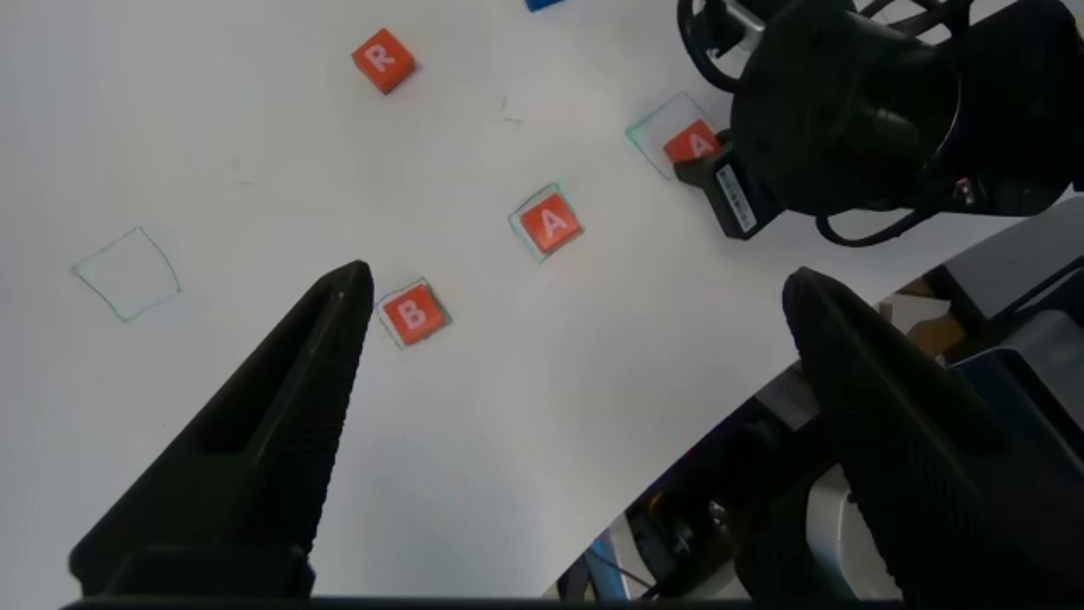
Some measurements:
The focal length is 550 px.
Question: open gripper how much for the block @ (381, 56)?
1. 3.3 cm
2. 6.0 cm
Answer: 1.

